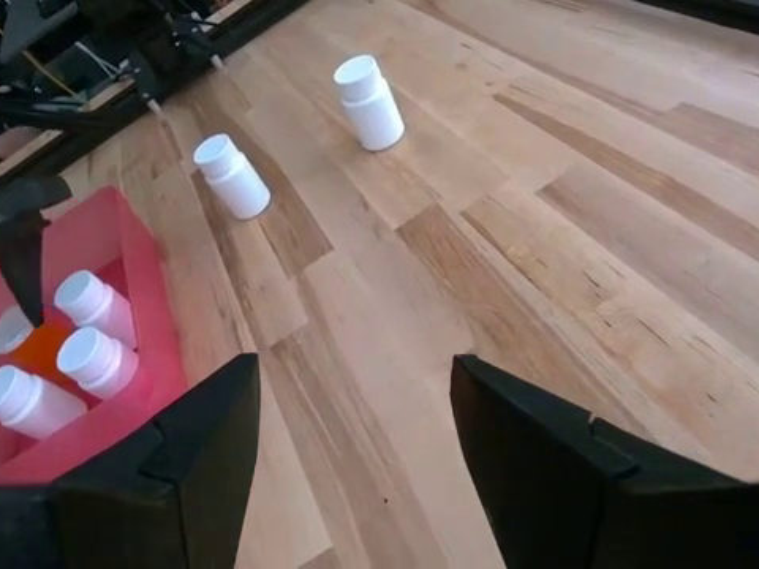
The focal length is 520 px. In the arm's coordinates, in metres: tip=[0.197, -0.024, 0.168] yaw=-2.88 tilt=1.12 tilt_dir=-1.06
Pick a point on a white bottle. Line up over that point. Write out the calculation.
White bottle: at (18, 397)
Where the gripper would land: (517, 557)
Offset right in the picture ≈ -0.299 m
Offset up in the picture ≈ 0.115 m
Picture right, in the arm's axes = (cos(yaw), sin(yaw)) = (cos(-2.88), sin(-2.88)) = (-0.966, -0.259)
Picture up, in the arm's axes = (-sin(yaw), cos(yaw)) = (0.259, -0.966)
Move = offset right × picture right + offset up × picture up = -0.299 × (-0.966, -0.259) + 0.115 × (0.259, -0.966) = (0.319, -0.034) m
Target = tip + move = (0.197, -0.024) + (0.319, -0.034) = (0.516, -0.058) m
Length of the move = √(0.319² + (-0.034)²) = 0.321 m
Lined up to begin with (within 0.02 m)? 0.321 ≥ 0.02, so no
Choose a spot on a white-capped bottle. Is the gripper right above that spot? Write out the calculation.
White-capped bottle: at (219, 158)
Where the gripper would land: (517, 557)
Offset right in the picture ≈ -0.153 m
Offset up in the picture ≈ 0.299 m
Picture right, in the arm's axes = (cos(yaw), sin(yaw)) = (cos(-2.88), sin(-2.88)) = (-0.966, -0.259)
Picture up, in the arm's axes = (-sin(yaw), cos(yaw)) = (0.259, -0.966)
Move = offset right × picture right + offset up × picture up = -0.153 × (-0.966, -0.259) + 0.299 × (0.259, -0.966) = (0.225, -0.249) m
Target = tip + move = (0.197, -0.024) + (0.225, -0.249) = (0.422, -0.273) m
Length of the move = √(0.225² + (-0.249)²) = 0.336 m
Lined up (within 0.02 m)? 0.336 ≥ 0.02, so no
